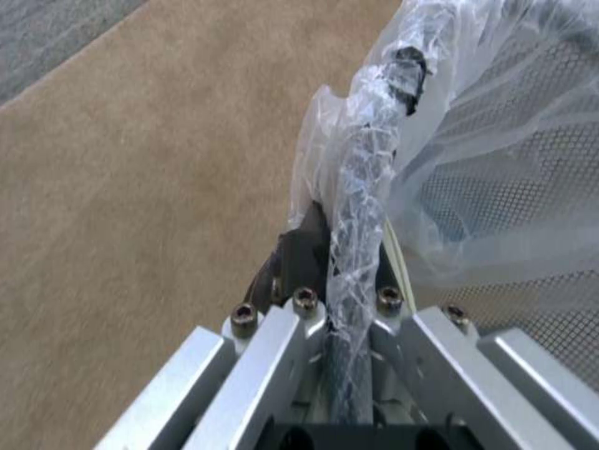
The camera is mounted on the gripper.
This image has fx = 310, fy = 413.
Depth of the spot at (143, 53) from the viewer (cm)? Answer in a sentence. In camera coordinates, the spot at (143, 53) has a depth of 55.4 cm.
Of the spot at (467, 207) and the spot at (9, 310), which has the smaller depth? Answer in a sentence. Depth-wise, of the spot at (467, 207) and the spot at (9, 310), the nearer is the spot at (467, 207).
For this image, determine the depth of the spot at (508, 27). Answer in cm. Answer in a sentence. From where the picture was taken, the spot at (508, 27) is about 14.2 cm away.
Tell which is farther away: the spot at (253, 373) or the spot at (546, 271). Answer in a sentence. Between the spot at (253, 373) and the spot at (546, 271), the greater distance from the camera belongs to the spot at (546, 271).
Is the spot at (538, 58) more than 40 cm from where the picture was taken? (yes/no) No.
What is the distance between the spot at (467, 207) and the spot at (508, 27), measured point to point (cm)? Answer in a sentence. The distance of the spot at (467, 207) from the spot at (508, 27) is about 9.8 cm.
How distant is the spot at (253, 373) from the spot at (9, 310) (cm)? Answer in a sentence. From the spot at (9, 310) to the spot at (253, 373) it is 44.9 cm.
